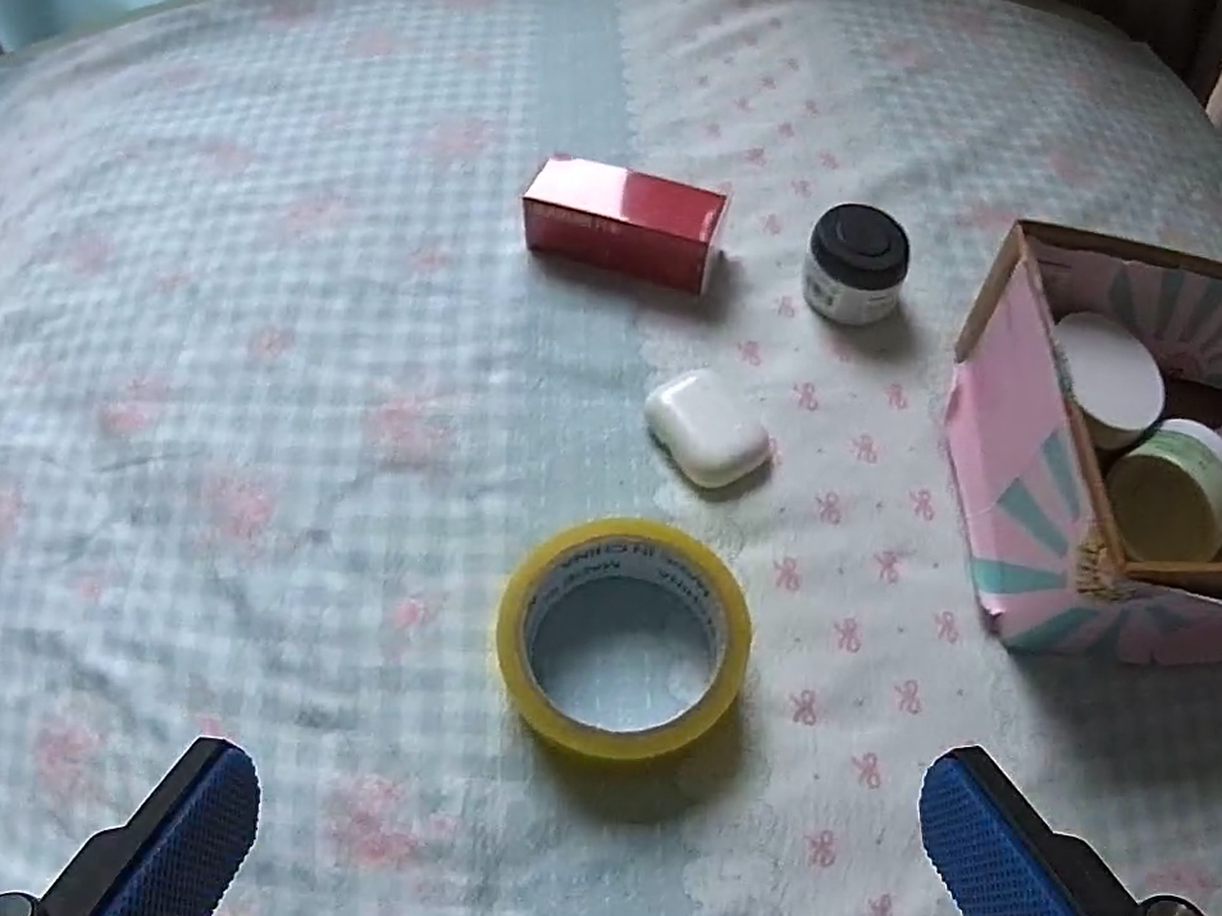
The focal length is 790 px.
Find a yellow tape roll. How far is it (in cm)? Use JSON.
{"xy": [616, 547], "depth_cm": 31.4}
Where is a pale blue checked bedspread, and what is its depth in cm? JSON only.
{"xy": [140, 391], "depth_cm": 38.3}
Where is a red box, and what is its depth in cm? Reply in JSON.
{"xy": [616, 218], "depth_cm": 38.3}
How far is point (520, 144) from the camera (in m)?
0.460
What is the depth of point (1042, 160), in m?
0.462
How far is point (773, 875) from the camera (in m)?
0.282
